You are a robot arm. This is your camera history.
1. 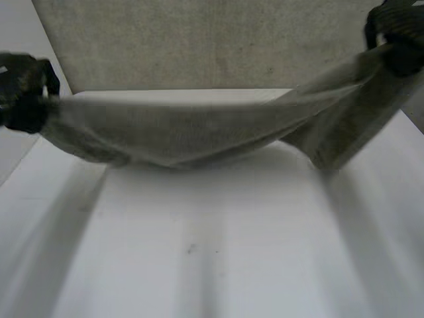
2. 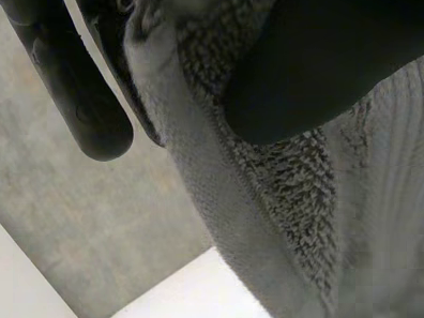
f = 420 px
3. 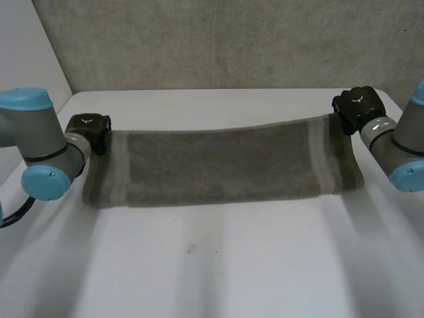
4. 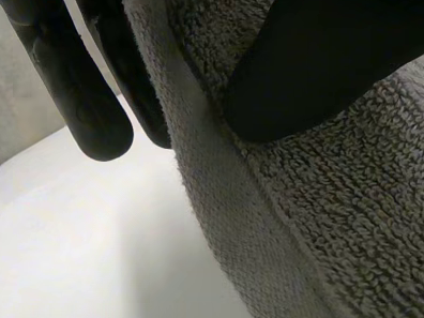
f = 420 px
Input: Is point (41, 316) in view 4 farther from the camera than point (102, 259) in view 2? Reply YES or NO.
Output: NO
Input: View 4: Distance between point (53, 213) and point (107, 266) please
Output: 121 mm
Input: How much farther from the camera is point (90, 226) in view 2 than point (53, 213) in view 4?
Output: 382 mm
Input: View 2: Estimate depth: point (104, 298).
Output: 755 mm
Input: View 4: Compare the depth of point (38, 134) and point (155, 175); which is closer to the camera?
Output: Point (155, 175)
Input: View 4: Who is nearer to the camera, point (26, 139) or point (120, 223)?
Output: Point (120, 223)
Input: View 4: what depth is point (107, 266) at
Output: 247 mm
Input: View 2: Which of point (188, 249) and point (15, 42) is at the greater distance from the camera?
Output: Point (188, 249)
